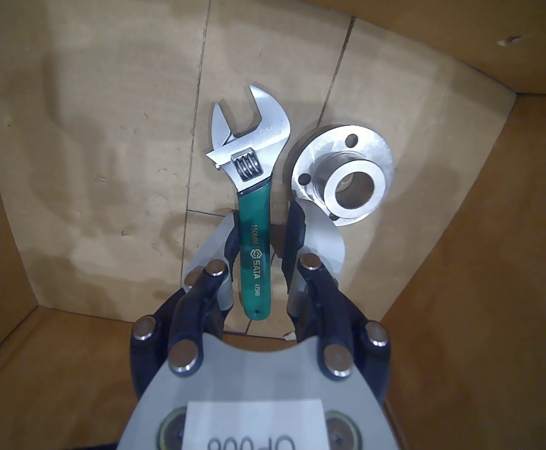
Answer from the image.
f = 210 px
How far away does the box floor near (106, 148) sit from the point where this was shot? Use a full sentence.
The z-distance from the camera to the box floor near (106, 148) is 0.103 m.

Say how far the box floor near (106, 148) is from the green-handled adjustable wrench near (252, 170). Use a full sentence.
The green-handled adjustable wrench near (252, 170) lies at a distance from the box floor near (106, 148) of about 0.077 m.

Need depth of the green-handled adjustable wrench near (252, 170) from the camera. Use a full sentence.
By my estimate, the green-handled adjustable wrench near (252, 170) is 0.103 m from the camera.

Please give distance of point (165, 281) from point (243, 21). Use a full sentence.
The real-world distance between point (165, 281) and point (243, 21) is approximately 0.157 m.

